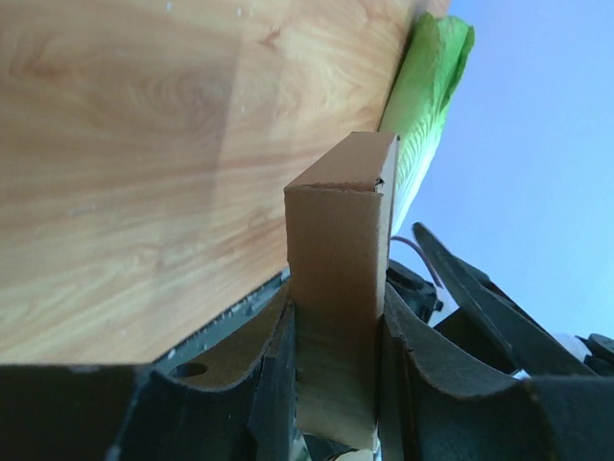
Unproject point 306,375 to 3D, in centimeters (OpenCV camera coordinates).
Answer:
(0.0, 4.4, 12.6)

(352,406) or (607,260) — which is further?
(607,260)

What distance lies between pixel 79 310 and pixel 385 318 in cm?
15.3

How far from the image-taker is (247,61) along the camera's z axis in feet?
0.78

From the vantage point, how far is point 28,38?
5.26 inches

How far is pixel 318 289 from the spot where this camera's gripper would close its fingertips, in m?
0.04

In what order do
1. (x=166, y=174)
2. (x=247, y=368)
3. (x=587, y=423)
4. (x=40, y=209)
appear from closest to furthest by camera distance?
1. (x=587, y=423)
2. (x=247, y=368)
3. (x=40, y=209)
4. (x=166, y=174)

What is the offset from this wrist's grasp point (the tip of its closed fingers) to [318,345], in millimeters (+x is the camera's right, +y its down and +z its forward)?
(-8, 14, -29)

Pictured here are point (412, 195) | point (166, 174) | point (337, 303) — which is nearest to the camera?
point (337, 303)

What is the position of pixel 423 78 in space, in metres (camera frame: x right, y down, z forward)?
(0.138, -0.180, 0.480)

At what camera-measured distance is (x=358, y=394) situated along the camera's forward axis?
12.3cm

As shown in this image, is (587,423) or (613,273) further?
(613,273)

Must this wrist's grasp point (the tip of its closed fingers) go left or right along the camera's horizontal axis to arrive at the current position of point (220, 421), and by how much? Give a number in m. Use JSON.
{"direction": "left", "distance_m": 0.023}

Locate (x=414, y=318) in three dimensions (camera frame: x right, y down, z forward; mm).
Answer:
(28, 22, 104)

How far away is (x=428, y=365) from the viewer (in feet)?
0.24

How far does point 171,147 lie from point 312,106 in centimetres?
15.7

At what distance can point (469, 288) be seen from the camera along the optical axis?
18.4 centimetres

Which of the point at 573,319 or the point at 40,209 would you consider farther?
the point at 573,319

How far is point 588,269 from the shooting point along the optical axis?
0.69 m

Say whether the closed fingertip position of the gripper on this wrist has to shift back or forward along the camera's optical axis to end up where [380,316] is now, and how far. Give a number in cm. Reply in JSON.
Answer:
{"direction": "back", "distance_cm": 3.5}

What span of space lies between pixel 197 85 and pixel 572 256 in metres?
0.73

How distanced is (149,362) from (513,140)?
675 millimetres

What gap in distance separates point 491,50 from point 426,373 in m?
0.75

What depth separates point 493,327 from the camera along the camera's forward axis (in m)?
0.18

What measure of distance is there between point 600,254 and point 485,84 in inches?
13.98

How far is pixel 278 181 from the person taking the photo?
33.4 cm

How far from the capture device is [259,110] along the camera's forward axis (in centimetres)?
26.8
